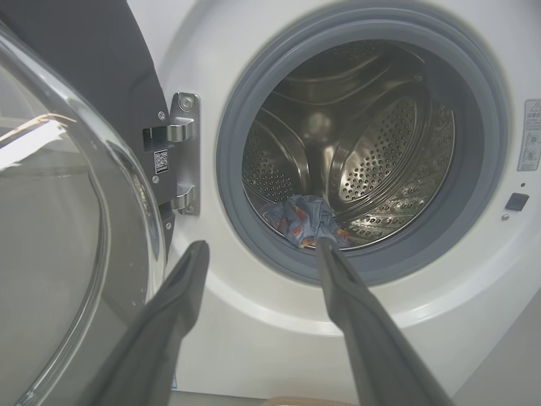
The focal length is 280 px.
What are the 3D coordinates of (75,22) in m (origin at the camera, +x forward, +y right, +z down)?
(0.148, -0.111, -0.103)

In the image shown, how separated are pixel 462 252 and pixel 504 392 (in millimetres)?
493

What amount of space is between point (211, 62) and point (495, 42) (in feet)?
0.916

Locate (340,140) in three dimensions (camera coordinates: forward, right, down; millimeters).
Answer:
(636, 159, -145)

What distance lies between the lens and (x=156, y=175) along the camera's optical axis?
0.255 meters

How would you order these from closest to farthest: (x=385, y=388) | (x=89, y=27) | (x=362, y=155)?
(x=385, y=388)
(x=89, y=27)
(x=362, y=155)

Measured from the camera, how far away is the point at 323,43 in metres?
0.259

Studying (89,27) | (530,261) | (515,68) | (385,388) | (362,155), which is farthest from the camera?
(362,155)

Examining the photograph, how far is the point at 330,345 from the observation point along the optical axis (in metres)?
0.432

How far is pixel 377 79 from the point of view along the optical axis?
55.9cm

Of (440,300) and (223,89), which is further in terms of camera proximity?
(440,300)

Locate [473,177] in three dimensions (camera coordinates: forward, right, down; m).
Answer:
(0.331, 0.245, -0.031)

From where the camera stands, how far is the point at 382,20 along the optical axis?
0.249m

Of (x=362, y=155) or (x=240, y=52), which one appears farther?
(x=362, y=155)

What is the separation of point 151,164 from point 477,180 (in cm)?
36.0

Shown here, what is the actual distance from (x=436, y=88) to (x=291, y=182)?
410mm

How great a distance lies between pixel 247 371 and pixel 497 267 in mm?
412

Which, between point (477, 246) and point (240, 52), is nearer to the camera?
point (240, 52)

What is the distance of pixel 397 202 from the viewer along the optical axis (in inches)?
25.26

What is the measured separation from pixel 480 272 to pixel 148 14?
0.500m

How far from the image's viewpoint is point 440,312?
1.302 feet

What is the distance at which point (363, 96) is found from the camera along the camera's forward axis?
58.1cm

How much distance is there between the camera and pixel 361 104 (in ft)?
1.937
